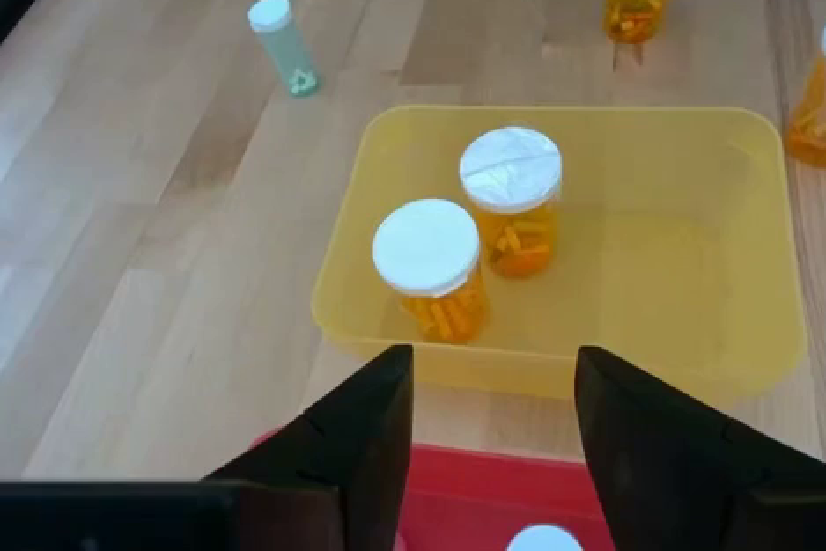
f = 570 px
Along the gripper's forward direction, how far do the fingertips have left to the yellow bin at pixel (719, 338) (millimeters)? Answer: 147 mm
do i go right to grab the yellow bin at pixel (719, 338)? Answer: Yes
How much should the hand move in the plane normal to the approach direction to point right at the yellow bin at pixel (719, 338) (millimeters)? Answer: 120 mm to the right and 61 mm down
